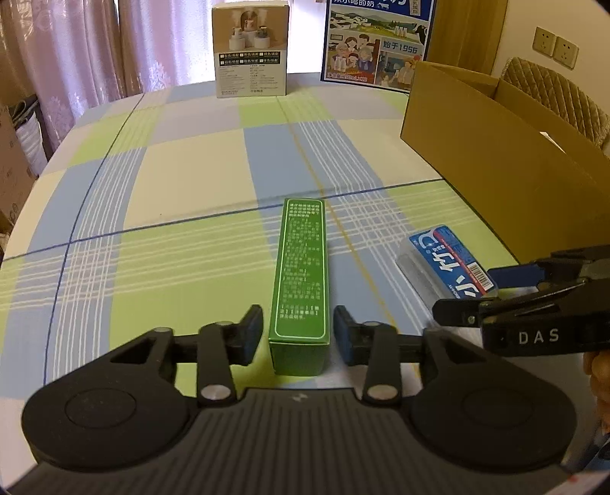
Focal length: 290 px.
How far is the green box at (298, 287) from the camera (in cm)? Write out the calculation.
True size ≈ 2.9 cm
Opposite edges: (273, 287), (328, 287)
Size in the image = 328 - 273 = 55 px
Depth = focal length · true size / size in the image = 290 · 2.9 / 55 = 15.3 cm
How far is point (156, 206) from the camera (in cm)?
27.9
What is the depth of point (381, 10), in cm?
41.7
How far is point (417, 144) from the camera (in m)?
0.37
